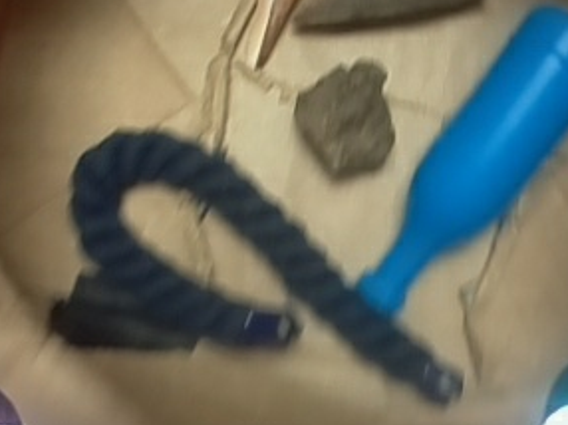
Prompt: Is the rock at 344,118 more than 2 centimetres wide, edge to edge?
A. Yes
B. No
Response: A. Yes

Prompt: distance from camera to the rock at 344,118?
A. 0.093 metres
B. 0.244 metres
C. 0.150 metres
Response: B. 0.244 metres

